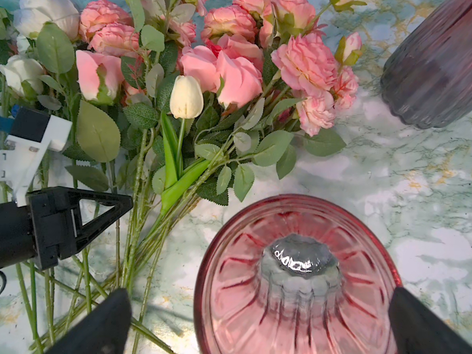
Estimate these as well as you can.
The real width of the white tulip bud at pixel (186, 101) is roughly 1.3 in.
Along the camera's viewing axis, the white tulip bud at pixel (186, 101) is 11.0 in out.
